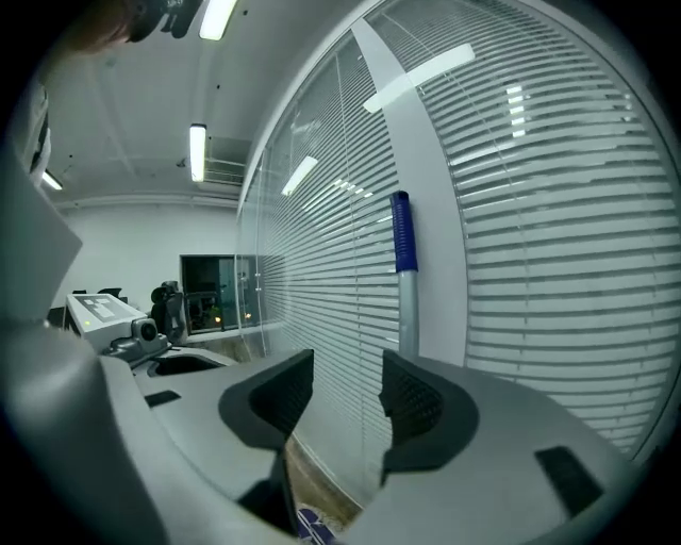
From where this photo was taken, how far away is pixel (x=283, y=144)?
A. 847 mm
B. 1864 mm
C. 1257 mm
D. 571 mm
A
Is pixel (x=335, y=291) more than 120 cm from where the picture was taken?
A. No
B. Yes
A
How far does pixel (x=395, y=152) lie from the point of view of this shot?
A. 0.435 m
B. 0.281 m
B
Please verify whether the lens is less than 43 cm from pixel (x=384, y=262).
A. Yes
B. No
A
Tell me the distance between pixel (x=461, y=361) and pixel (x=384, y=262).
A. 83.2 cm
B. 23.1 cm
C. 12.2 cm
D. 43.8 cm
B
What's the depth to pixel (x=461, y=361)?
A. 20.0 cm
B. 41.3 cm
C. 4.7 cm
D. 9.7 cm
A
